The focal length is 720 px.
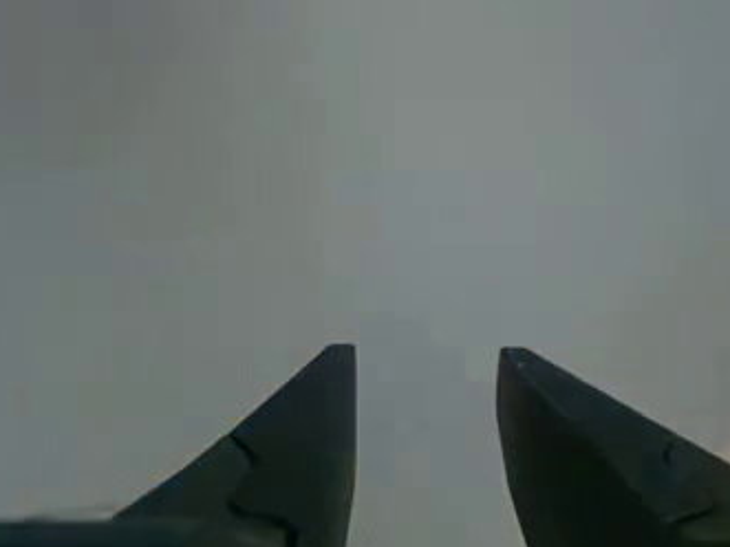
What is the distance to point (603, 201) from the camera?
23.3 centimetres

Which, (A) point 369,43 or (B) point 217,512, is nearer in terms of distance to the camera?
(B) point 217,512

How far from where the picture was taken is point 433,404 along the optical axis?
220 millimetres

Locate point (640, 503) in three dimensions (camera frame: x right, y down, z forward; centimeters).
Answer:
(2.5, 2.0, 6.4)

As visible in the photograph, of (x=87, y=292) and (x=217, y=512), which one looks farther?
(x=87, y=292)

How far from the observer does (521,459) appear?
9.5 centimetres

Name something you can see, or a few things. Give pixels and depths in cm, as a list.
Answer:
- mat [206,140]: 24.5 cm

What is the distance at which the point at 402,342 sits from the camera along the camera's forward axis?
0.225 m

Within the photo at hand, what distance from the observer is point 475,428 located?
0.714 feet

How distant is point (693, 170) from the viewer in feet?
0.767

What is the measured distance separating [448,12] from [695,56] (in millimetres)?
87

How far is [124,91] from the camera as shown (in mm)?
251

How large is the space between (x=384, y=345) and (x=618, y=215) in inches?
3.41

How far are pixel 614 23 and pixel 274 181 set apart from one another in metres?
0.131

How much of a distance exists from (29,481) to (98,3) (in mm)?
168

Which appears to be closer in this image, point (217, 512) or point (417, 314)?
point (217, 512)

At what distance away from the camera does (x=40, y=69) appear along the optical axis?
0.831 feet

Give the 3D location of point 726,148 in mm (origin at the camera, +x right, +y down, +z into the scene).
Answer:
(120, -41, 235)
